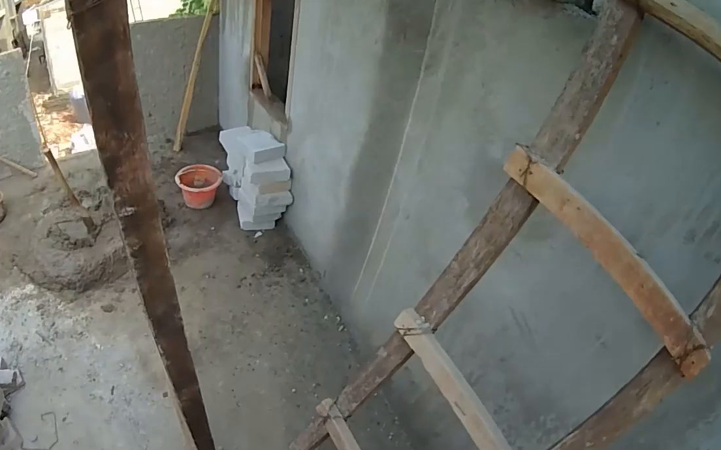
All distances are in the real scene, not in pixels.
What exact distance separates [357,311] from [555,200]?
4.422ft

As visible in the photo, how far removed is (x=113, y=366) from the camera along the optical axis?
1479mm

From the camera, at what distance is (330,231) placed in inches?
78.14

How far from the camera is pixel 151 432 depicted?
1.314 m

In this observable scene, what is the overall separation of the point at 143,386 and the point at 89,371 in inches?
11.10

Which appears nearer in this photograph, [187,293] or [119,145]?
[119,145]

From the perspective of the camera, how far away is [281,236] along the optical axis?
233.7 centimetres

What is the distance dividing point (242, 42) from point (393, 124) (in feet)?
5.417

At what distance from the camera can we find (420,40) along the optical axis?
1223mm

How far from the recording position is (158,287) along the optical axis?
51.1cm

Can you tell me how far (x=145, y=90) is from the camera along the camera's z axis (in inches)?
106.17

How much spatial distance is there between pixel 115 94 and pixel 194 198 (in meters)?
2.245

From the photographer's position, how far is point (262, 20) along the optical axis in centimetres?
223.4

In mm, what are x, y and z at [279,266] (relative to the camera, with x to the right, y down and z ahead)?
(-453, 230, 2209)

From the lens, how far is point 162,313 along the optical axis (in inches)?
21.70

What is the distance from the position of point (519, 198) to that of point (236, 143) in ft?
6.069

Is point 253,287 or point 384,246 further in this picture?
point 253,287

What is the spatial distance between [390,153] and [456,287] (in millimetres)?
702

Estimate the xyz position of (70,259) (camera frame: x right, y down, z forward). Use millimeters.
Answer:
(-1551, 139, 1761)

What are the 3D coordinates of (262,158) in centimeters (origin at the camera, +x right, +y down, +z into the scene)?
(-52.1, -37.4, 215.2)

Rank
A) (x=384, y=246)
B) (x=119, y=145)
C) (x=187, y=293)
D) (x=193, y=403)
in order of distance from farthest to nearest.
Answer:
(x=187, y=293) → (x=384, y=246) → (x=193, y=403) → (x=119, y=145)

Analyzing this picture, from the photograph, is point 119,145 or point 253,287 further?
point 253,287

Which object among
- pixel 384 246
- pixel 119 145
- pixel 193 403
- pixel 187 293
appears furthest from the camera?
pixel 187 293
